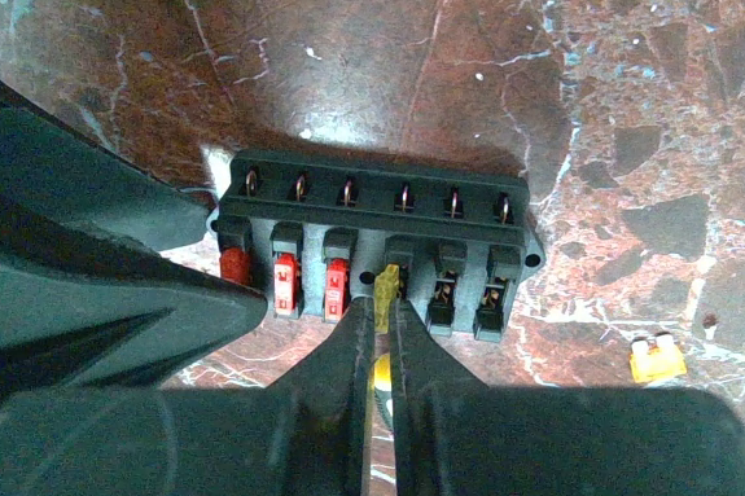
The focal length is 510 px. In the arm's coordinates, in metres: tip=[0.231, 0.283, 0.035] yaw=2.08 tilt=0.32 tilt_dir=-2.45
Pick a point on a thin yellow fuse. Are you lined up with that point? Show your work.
Thin yellow fuse: pixel (662, 363)
Going straight down, the gripper lands at: (371, 289)
Error right in the image ≈ 0.108 m
Error up in the image ≈ -0.048 m
Image right, in the arm's axes = (cos(yaw), sin(yaw)) = (cos(2.08), sin(2.08)) = (-0.487, 0.873)
Image up, in the arm's axes = (-sin(yaw), cos(yaw)) = (-0.873, -0.487)
Move = error right × image right + error up × image up = 0.108 × (-0.487, 0.873) + (-0.048) × (-0.873, -0.487) = (-0.011, 0.118) m
New position = tip + move = (0.231, 0.283) + (-0.011, 0.118) = (0.220, 0.401) m
Distance to move = √((-0.011)² + 0.118²) = 0.119 m
Lined up (within 0.02 m)? 0.119 ≥ 0.02, so no
